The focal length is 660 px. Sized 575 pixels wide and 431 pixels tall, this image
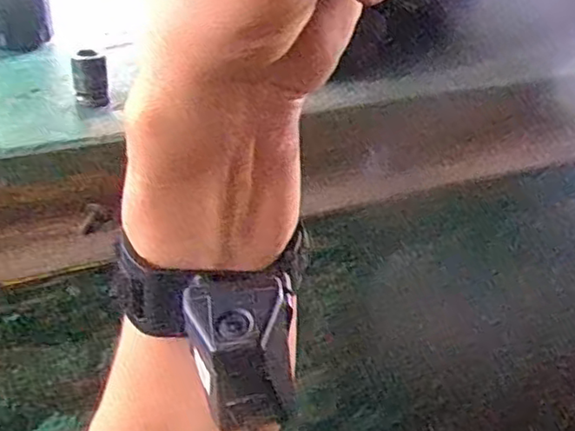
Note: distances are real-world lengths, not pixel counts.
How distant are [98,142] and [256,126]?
11.08 inches

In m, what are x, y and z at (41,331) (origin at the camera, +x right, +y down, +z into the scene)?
(-0.170, 0.080, 0.455)

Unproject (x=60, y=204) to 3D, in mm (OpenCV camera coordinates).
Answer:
(-160, -8, 464)

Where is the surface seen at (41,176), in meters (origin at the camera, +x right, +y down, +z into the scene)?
(-0.171, -0.027, 0.456)

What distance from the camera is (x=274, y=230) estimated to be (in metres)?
0.25

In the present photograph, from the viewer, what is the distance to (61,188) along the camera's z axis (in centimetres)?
46.2

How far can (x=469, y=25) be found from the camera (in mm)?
630

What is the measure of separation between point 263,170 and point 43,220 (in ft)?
0.93

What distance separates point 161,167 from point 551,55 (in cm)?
59.7

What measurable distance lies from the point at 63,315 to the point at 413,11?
1.239 ft

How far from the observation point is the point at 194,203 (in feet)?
0.76

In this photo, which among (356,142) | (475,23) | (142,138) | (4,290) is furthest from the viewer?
(475,23)

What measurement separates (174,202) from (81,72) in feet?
0.99

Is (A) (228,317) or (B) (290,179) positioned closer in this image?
(A) (228,317)

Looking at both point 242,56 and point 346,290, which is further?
point 346,290

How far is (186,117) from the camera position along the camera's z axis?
20.2cm

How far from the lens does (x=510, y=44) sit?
0.68m

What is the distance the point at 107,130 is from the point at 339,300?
247mm

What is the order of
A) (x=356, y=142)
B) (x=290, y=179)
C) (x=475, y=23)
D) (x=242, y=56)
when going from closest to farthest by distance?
1. (x=242, y=56)
2. (x=290, y=179)
3. (x=356, y=142)
4. (x=475, y=23)

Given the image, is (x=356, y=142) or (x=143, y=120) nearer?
(x=143, y=120)

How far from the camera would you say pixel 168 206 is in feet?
0.76

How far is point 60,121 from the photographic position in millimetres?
482

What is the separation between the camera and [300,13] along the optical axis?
17.9cm
